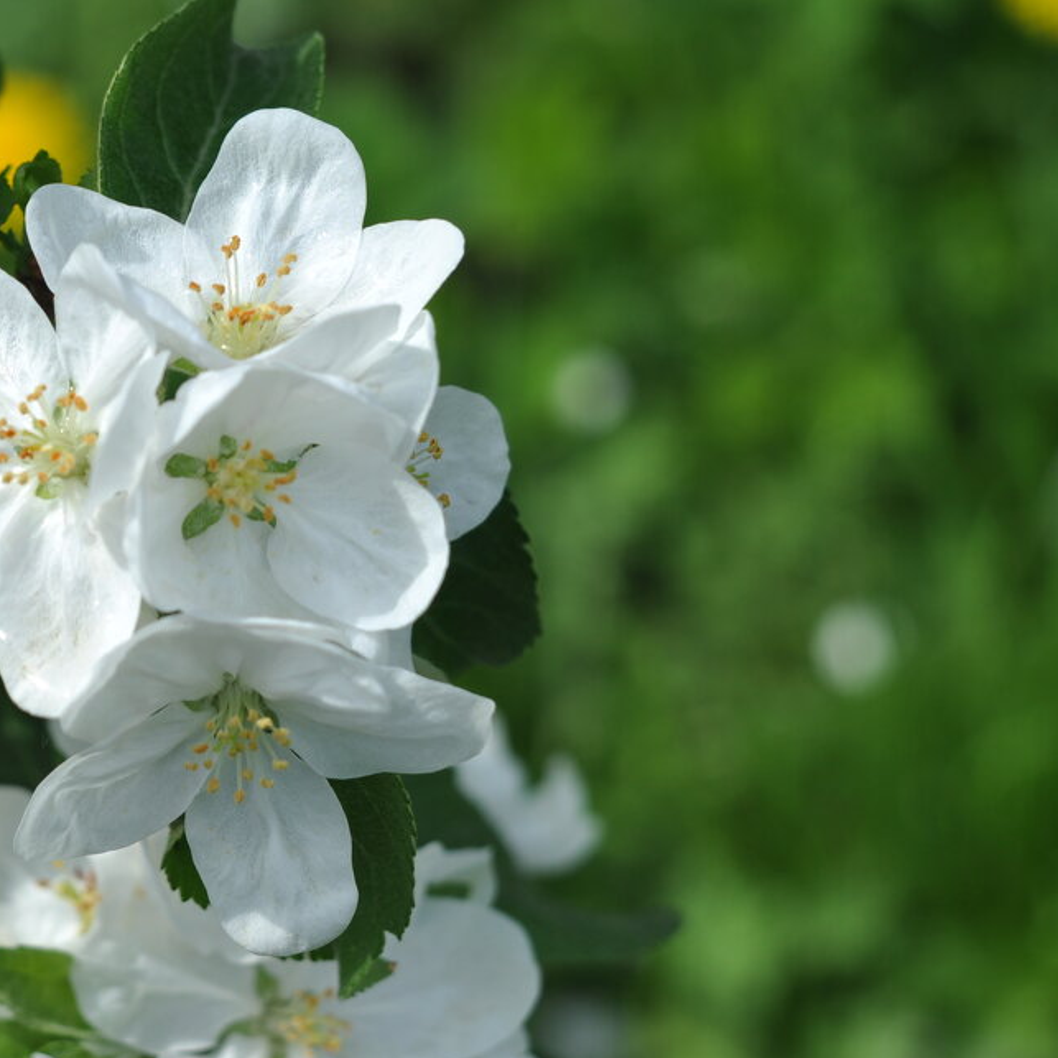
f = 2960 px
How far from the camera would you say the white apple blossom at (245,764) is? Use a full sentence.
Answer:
Measured from the camera, the white apple blossom at (245,764) is 0.293 metres away.
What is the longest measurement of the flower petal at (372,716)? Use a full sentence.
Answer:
At full length, the flower petal at (372,716) measures close to 0.023 metres.
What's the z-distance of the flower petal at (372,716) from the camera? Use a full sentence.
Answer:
Looking through the camera, the flower petal at (372,716) is about 0.277 metres away.
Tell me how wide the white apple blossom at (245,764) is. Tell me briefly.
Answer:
The white apple blossom at (245,764) is roughly 0.044 metres across.
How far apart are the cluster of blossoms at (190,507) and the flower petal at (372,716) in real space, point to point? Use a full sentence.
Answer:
The distance separating the cluster of blossoms at (190,507) and the flower petal at (372,716) is roughly 0.026 metres.
